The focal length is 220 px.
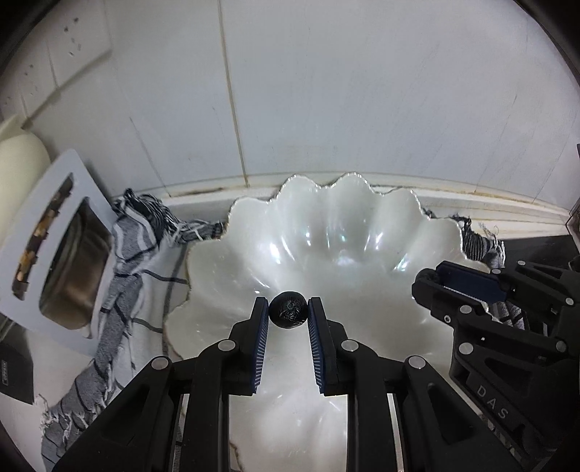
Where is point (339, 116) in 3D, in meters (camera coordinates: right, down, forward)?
(0.049, -0.124, 0.183)

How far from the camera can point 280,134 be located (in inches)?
7.85

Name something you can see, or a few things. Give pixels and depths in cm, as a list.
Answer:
- white scalloped bowl [326,232]: 23.3 cm
- tiled wall [326,91]: 16.1 cm
- small dark round fruit [288,315]: 11.9 cm
- checked cloth [138,276]: 21.3 cm

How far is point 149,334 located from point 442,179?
40.6 centimetres

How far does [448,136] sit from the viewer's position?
18.6cm

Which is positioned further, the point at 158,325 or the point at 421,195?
the point at 421,195

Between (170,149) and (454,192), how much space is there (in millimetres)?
378

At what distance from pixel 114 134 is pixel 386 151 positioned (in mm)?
304

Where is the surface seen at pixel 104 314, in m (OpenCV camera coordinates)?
(-0.202, 0.076, 0.176)

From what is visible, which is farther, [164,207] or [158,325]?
[164,207]

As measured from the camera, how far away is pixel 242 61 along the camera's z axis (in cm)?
13.4

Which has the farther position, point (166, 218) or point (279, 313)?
point (166, 218)

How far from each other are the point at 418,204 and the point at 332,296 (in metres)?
0.13

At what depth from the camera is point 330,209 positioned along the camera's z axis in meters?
0.23

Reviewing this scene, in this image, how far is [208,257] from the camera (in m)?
0.18

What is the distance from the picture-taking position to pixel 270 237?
0.21 metres

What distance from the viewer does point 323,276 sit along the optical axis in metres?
0.22

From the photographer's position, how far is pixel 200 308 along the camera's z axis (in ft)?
0.52
